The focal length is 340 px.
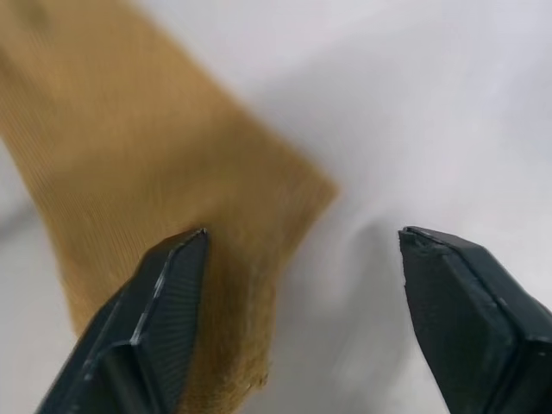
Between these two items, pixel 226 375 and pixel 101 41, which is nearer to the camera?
pixel 226 375

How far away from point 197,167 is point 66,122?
0.171 feet

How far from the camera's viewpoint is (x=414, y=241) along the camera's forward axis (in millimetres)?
90

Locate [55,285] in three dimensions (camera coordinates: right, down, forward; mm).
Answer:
(-64, 23, 100)

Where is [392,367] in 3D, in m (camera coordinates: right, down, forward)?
(0.037, 0.048, 0.102)

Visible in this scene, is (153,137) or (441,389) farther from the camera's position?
(153,137)

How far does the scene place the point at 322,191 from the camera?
122mm

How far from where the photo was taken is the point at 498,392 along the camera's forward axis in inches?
2.37

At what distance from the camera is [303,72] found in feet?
0.49

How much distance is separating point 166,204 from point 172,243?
3.1 cm

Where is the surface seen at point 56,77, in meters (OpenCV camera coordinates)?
(-0.082, -0.050, 0.128)

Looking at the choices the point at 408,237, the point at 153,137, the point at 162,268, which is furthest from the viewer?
the point at 153,137

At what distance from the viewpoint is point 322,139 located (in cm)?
13.5

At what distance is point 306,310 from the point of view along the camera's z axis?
10.2cm

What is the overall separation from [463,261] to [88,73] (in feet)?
0.46

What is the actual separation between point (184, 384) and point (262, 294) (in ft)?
0.10

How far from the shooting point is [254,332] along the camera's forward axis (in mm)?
90

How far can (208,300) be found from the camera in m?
0.09

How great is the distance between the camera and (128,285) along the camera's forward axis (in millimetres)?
68

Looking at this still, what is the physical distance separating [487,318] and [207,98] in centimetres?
11.5

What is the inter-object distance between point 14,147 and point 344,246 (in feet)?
0.39

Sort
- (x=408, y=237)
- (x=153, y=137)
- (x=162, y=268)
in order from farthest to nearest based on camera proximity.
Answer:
(x=153, y=137)
(x=408, y=237)
(x=162, y=268)
